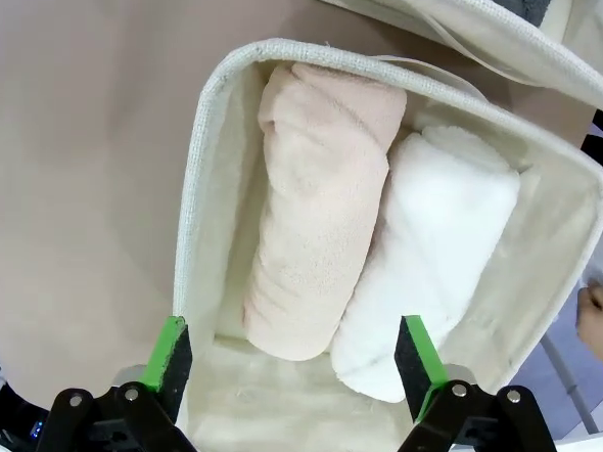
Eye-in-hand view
Checking: how far is the pink towel located at [315, 209] from pixel [19, 310]? Answer in mm.
Approximately 389mm
distance camera the pink towel located at [315, 209]
Answer in mm.
Approximately 189mm
How far is pixel [547, 37] away from pixel [138, 153]? Answer in mm.
Approximately 266mm
Determine whether pixel [498, 62] is positioned at a distance of less than 100mm from the camera. (yes/no)
No
I want the one farther from the camera, pixel [547, 37] or pixel [19, 310].
Pixel [19, 310]
Tell me the distance from the viewpoint to pixel [534, 300]. Answer in mm.
Approximately 217mm
Please give distance of pixel [534, 300] from pixel [489, 36]. Answer in mm.
Approximately 181mm
